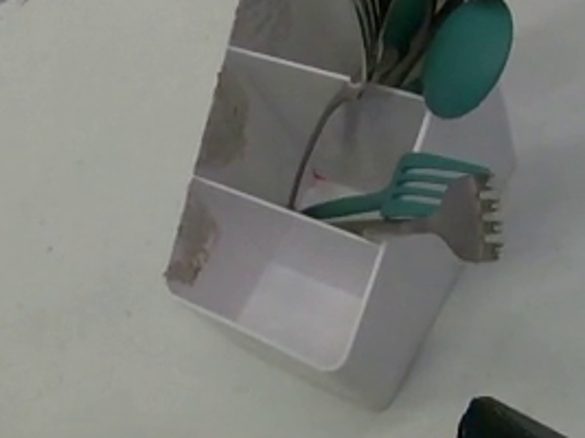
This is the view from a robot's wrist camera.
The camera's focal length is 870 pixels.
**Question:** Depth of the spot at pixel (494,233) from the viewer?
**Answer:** 10.3 inches

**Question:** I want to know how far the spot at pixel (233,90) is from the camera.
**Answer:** 14.5 inches

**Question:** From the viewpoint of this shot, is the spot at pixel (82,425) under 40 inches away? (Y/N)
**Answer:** Y

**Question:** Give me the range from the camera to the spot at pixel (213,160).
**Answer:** 14.6 inches

